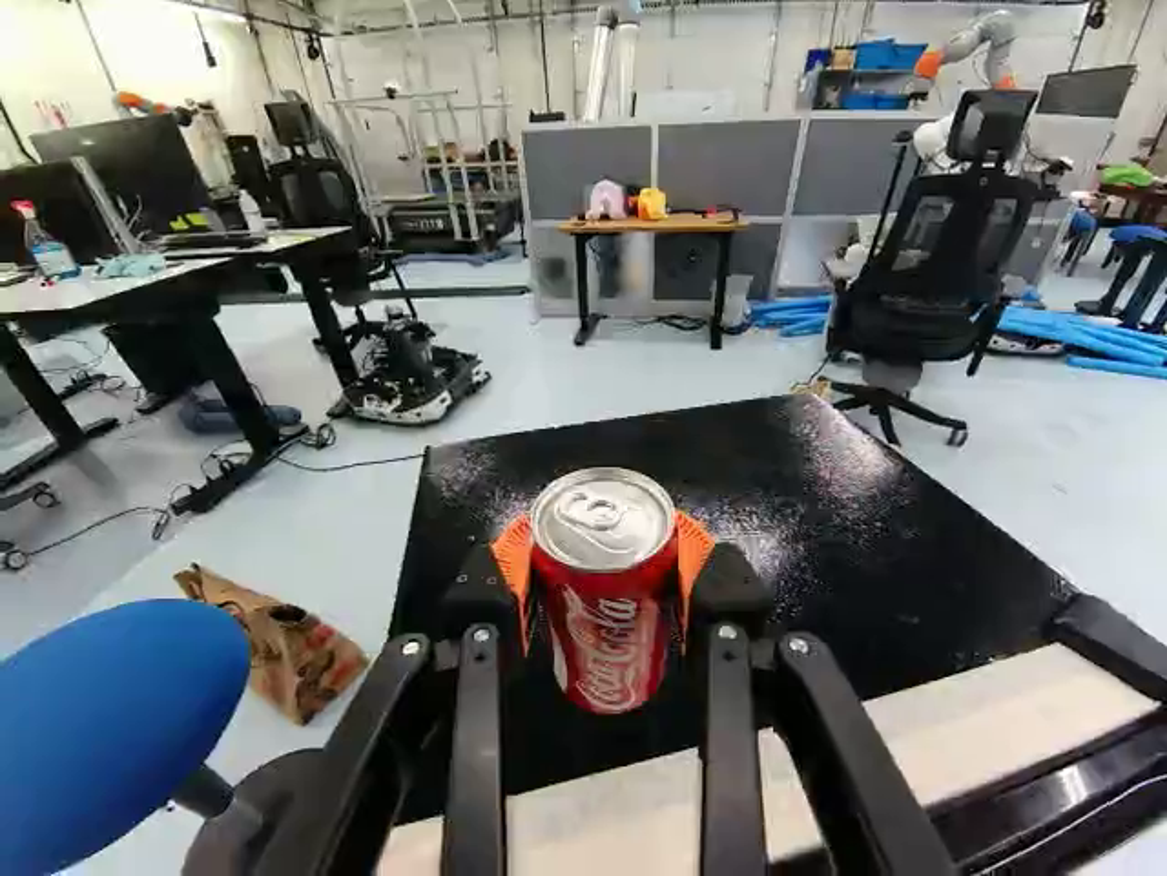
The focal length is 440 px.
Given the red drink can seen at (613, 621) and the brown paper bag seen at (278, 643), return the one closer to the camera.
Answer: That's the red drink can.
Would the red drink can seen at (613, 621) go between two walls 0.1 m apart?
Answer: Yes.
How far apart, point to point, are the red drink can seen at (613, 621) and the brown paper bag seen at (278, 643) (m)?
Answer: Somewhere around 1.059 m.
